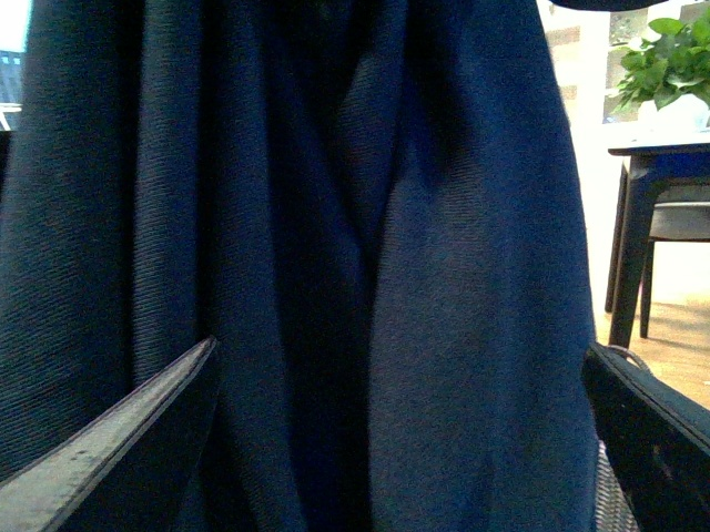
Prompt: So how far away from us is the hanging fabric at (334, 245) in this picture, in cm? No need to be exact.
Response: 13cm

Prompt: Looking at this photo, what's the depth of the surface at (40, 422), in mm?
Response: 89mm

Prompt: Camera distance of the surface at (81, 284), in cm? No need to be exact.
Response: 9cm

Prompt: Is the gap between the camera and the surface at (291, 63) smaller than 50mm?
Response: Nope

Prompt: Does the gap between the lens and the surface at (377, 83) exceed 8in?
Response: Nope

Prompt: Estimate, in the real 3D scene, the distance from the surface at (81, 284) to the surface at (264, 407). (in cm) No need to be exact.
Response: 5cm

